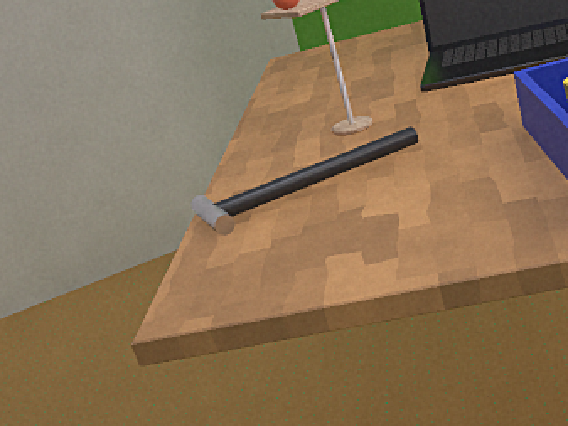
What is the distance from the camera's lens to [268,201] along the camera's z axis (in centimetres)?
124.0

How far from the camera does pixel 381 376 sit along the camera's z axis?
7.512 feet

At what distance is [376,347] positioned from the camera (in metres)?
2.423

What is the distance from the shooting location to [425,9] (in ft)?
5.604

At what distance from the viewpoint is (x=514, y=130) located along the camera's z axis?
1251mm

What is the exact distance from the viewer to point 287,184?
1241mm
